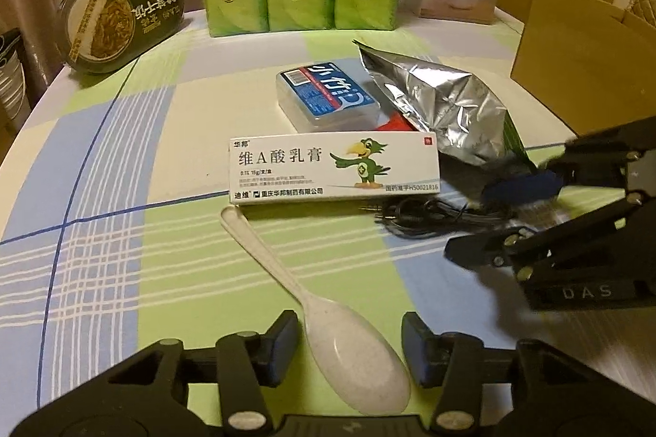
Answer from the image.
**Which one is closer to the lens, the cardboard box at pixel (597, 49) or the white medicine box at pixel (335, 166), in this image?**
white medicine box

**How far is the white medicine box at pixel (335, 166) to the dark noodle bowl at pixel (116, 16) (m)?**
0.364

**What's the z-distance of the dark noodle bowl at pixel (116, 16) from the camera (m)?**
0.294

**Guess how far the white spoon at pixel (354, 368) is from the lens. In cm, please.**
13.7

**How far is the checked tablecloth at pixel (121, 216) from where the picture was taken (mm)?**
199

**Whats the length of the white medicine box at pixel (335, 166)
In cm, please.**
12.1

